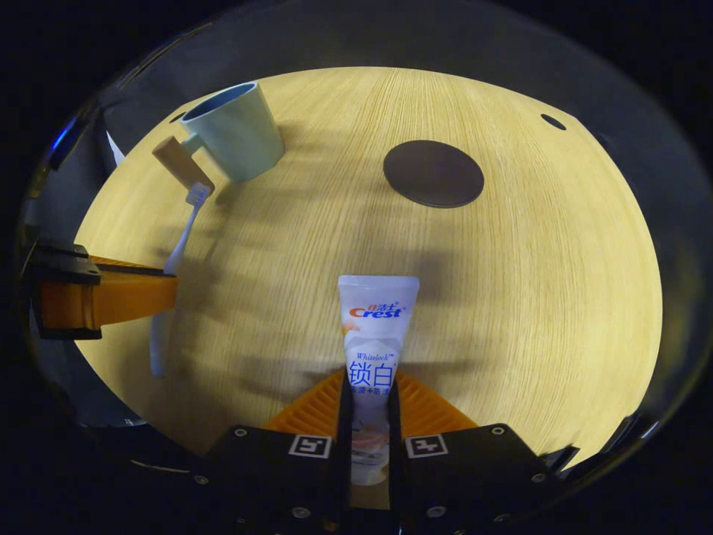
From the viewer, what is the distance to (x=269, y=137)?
174 mm

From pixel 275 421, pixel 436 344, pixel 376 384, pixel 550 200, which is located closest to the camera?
pixel 275 421

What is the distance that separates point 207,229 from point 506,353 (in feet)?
0.902

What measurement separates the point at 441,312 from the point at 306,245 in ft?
0.359

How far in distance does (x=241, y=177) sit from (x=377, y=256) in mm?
159

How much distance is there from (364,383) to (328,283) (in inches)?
3.05

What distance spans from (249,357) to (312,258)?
0.307 ft

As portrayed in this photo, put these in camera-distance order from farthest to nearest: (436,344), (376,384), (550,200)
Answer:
1. (550,200)
2. (436,344)
3. (376,384)

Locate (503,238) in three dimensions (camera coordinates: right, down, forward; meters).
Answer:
(0.115, -0.027, 0.161)

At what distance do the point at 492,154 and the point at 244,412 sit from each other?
0.352 m

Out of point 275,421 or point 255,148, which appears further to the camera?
point 255,148

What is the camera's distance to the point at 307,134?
8.75 inches

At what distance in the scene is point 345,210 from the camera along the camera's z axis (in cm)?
18.0

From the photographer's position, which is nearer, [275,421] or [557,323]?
[275,421]

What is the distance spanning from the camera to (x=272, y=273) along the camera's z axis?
0.167m

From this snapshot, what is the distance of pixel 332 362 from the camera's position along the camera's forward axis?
0.143 metres

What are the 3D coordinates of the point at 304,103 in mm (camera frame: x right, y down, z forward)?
(-77, -266, 256)

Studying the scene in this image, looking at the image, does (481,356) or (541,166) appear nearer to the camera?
(481,356)

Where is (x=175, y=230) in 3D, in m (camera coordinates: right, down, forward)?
(-0.191, -0.046, 0.194)

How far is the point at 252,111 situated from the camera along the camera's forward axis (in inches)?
5.31

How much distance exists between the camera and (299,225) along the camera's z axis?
179 millimetres

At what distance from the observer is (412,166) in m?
0.189

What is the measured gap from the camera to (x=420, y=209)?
0.574ft
